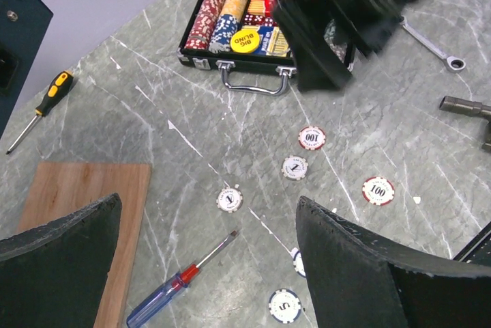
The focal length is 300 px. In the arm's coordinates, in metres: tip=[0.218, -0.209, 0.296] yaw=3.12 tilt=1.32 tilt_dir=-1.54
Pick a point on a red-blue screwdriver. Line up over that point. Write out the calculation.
Red-blue screwdriver: at (175, 285)
Going straight down, the gripper lands at: (256, 262)
Offset right in the image ≈ -0.108 m
Offset up in the image ≈ -0.029 m
Image right, in the arm's axes = (cos(yaw), sin(yaw)) = (cos(3.12), sin(3.12)) = (-1.000, 0.022)
Image up, in the arm's axes = (-sin(yaw), cos(yaw)) = (-0.022, -1.000)
Move = offset right × image right + offset up × image up = -0.108 × (-1.000, 0.022) + (-0.029) × (-0.022, -1.000) = (0.109, 0.027) m
New position = tip + move = (0.218, -0.209) + (0.109, 0.027) = (0.327, -0.182) m
Length of the move = √(0.109² + 0.027²) = 0.112 m
Already lined up (within 0.02 m)? 0.112 ≥ 0.02, so no
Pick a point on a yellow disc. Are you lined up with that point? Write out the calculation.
Yellow disc: at (245, 40)
Going straight down, the gripper lands at: (256, 262)
Offset right in the image ≈ 0.002 m
Offset up in the image ≈ 0.353 m
Image right, in the arm's axes = (cos(yaw), sin(yaw)) = (cos(3.12), sin(3.12)) = (-1.000, 0.022)
Image up, in the arm's axes = (-sin(yaw), cos(yaw)) = (-0.022, -1.000)
Move = offset right × image right + offset up × image up = 0.002 × (-1.000, 0.022) + 0.353 × (-0.022, -1.000) = (-0.010, -0.353) m
New position = tip + move = (0.218, -0.209) + (-0.010, -0.353) = (0.208, -0.562) m
Length of the move = √((-0.010)² + (-0.353)²) = 0.353 m
Lined up (within 0.02 m)? 0.353 ≥ 0.02, so no
